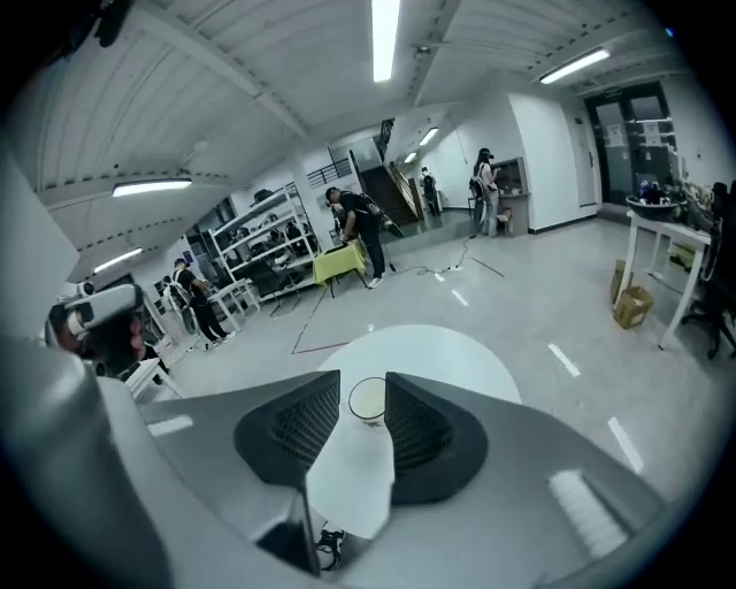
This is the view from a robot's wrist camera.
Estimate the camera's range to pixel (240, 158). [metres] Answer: 2.41 m from the camera.
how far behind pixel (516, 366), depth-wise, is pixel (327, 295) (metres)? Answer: Pixel (327, 295) sits 2.09 m further back.
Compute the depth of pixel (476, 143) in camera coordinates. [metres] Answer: The depth is 2.68 m.
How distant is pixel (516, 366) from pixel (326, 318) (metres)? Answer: Close to 2.03 m.
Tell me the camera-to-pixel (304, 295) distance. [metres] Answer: Approximately 3.31 m.
